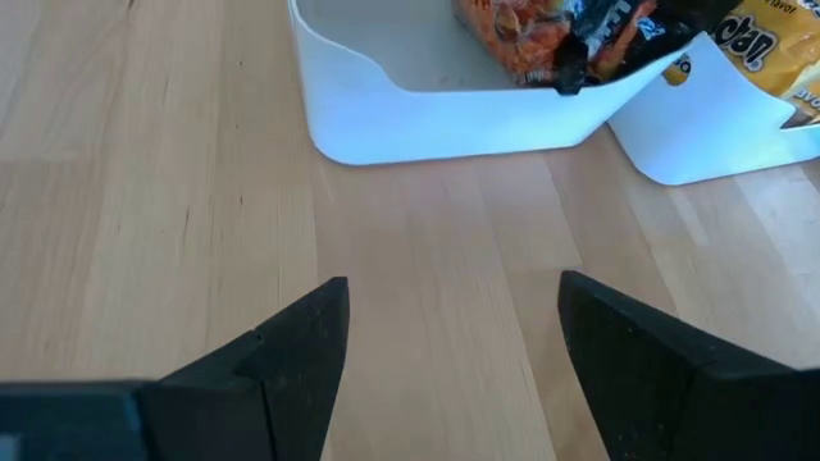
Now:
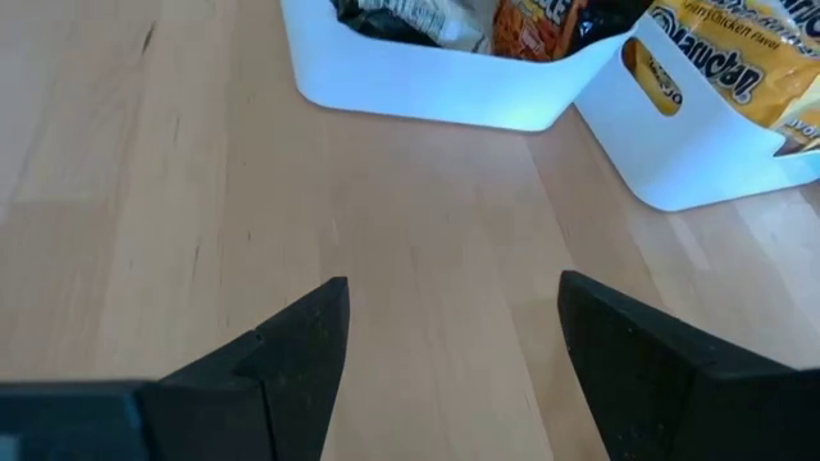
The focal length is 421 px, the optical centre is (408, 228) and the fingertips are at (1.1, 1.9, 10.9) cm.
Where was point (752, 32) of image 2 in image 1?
out of view
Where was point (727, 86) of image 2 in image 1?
[738, 53]
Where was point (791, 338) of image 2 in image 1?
[787, 316]
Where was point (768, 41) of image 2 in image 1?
[783, 5]
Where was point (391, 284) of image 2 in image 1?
[389, 274]
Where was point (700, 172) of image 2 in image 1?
[701, 146]
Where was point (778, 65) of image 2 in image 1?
[793, 31]
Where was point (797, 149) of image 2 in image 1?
[805, 121]
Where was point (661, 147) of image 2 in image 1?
[666, 124]
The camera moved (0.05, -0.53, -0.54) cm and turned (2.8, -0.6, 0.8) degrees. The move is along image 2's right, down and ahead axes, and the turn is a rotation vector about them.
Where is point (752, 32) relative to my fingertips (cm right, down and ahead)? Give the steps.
In image 1: out of view, so can't triangulate
Estimated depth ≈ 20.7 cm
Right of the camera ≈ 17.2 cm
Down from the camera ≈ -9.8 cm
Offset = (right, down, depth) − fingertips = (17.2, -9.8, 20.7) − (1.1, 1.9, 10.9) = (16.1, -11.7, 9.8) cm
If I closed now, would that point be between the fingertips? no
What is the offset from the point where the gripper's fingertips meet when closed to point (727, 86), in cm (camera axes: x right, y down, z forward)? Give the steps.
In image 1: (738, 53)
Lens distortion: small
Without the rotation = (738, 53) rotated by (-2.8, 0.6, -0.8) degrees = (736, 71)
Disparity in y = 71 − 86 = -15 px
Pixels from centre = 71 − 228 = -157 px
Depth = (focal length × move down − pixels from centre × move ahead) ÷ disparity = (421 × (-0.53) − (-157) × (-0.54)) ÷ (-15) = (-223.13 − 84.78) ÷ (-15) = -307.91 ÷ (-15) = 20.5 cm
Right of the camera ≈ 15.8 cm
Down from the camera ≈ -7.0 cm
Offset = (right, down, depth) − fingertips = (15.8, -7.0, 20.5) − (1.1, 1.9, 10.9) = (14.7, -8.9, 9.6) cm
If I closed now, would that point be between the fingertips? no
